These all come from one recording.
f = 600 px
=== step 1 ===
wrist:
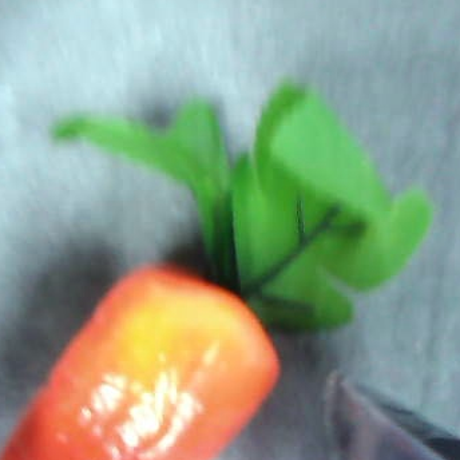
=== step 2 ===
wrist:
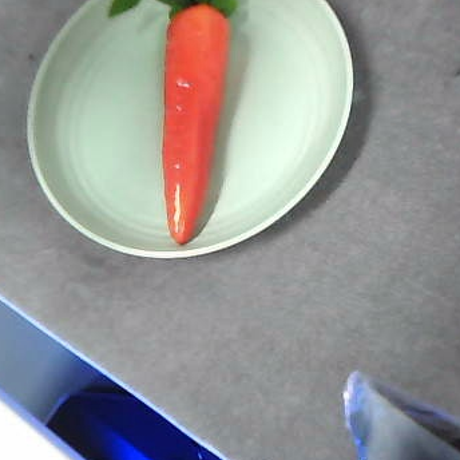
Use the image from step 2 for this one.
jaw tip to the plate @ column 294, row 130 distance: 26.6 cm
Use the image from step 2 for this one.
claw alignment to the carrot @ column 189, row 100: right: 2.6 cm, up: 4.0 cm
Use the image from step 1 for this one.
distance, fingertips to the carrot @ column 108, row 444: 2.0 cm
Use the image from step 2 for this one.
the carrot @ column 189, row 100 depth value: 34.5 cm
